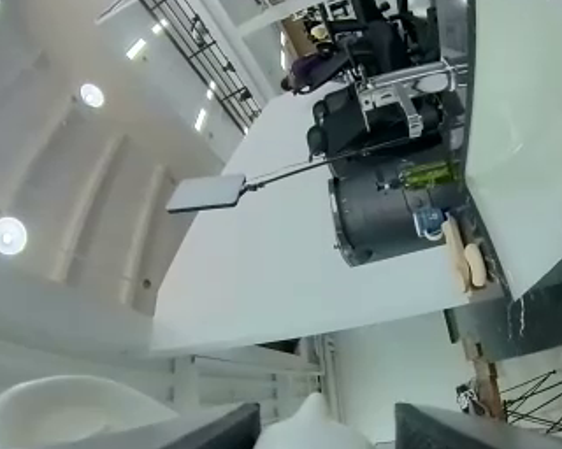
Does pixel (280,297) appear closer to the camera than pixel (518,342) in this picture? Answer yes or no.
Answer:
no
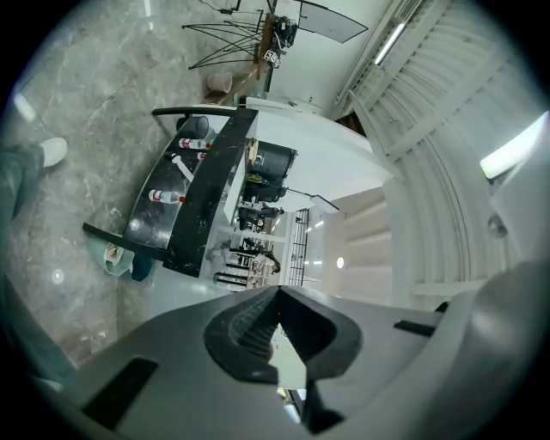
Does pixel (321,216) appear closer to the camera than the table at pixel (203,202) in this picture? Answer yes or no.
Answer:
no
